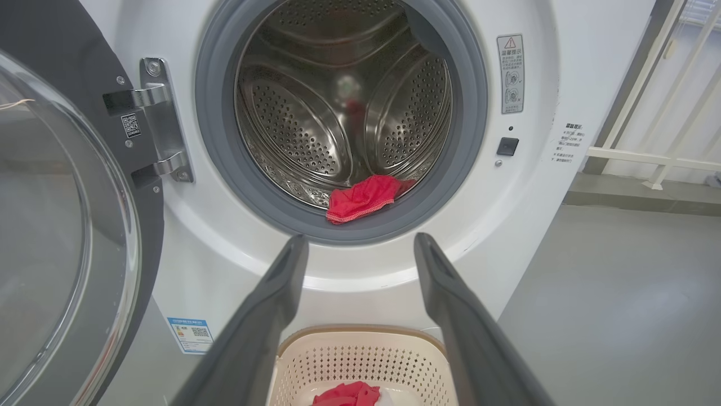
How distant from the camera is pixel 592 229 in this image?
3.365 ft

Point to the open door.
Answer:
(57, 226)

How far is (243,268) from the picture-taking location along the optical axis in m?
0.386

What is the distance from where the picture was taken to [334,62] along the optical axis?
22.73 inches

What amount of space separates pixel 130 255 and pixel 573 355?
2.636 ft

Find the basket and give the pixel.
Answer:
(360, 329)

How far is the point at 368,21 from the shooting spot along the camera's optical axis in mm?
534

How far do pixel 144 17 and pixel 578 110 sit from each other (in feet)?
1.468

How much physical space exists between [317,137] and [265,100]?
0.475 ft

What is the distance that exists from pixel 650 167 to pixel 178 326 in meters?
1.986

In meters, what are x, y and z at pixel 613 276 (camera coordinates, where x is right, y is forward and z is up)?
(0.768, 0.807, -0.248)

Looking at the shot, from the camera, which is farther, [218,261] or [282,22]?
[282,22]

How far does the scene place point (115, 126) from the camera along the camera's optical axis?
0.741 feet

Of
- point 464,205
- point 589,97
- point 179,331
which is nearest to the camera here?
point 589,97

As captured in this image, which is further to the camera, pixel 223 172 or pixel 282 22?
pixel 282 22

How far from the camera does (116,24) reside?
9.09 inches

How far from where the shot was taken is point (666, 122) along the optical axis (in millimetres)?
1176

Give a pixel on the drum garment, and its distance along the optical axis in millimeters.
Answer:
(360, 197), 426 millimeters

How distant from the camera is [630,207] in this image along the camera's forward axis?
1.203 m

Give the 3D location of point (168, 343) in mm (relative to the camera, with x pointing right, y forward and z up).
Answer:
(-382, 523, -292)
